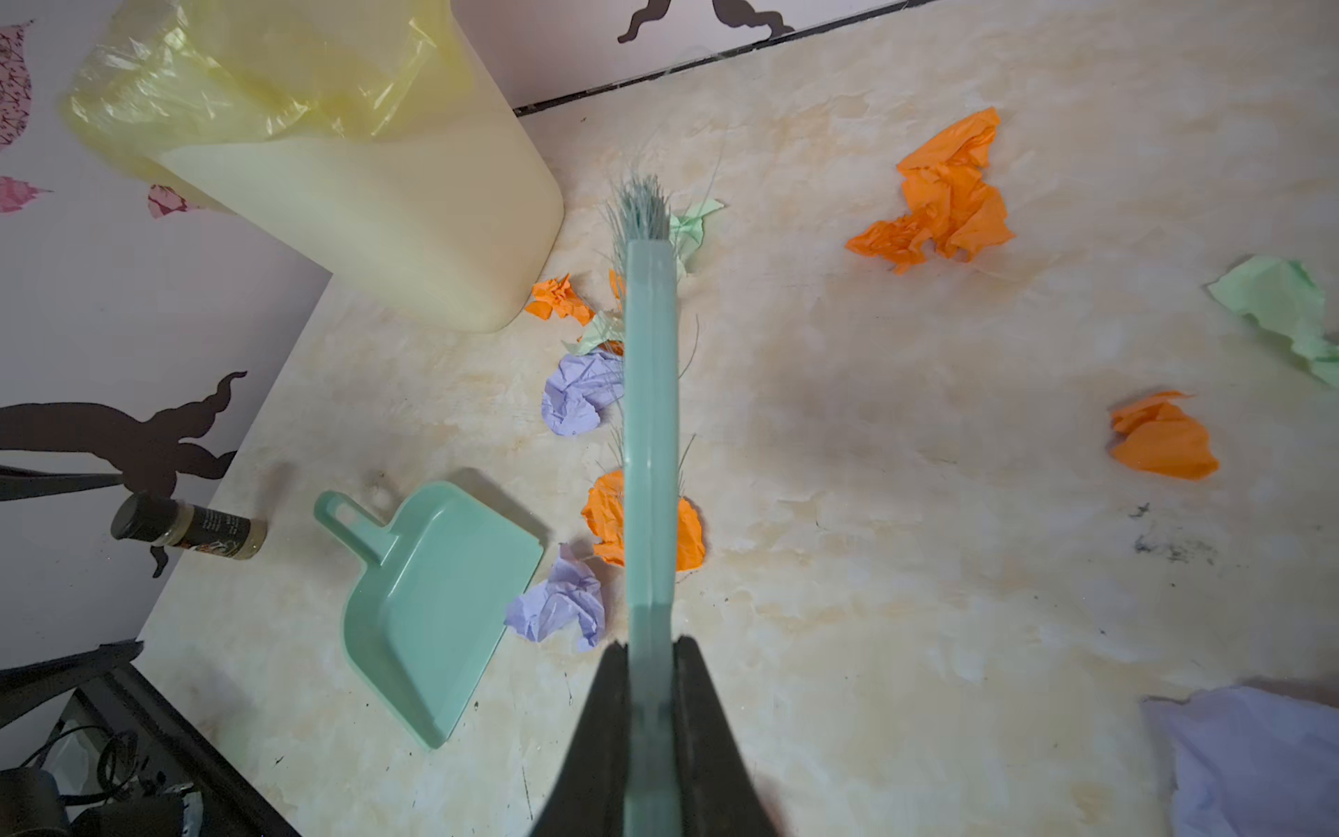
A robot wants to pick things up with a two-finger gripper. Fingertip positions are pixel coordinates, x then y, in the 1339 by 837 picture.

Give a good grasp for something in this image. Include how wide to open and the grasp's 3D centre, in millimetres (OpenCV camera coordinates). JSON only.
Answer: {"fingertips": [[879, 209], [1027, 188]], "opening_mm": 84, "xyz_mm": [200, -124, 313]}

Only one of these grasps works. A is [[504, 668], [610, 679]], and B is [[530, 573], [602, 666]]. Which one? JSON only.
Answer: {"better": "B", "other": "misses"}

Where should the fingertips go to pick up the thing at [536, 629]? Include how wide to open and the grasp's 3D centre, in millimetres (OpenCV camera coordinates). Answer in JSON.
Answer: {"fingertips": [[517, 591], [619, 605]], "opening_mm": 80, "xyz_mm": [-55, 123, 309]}

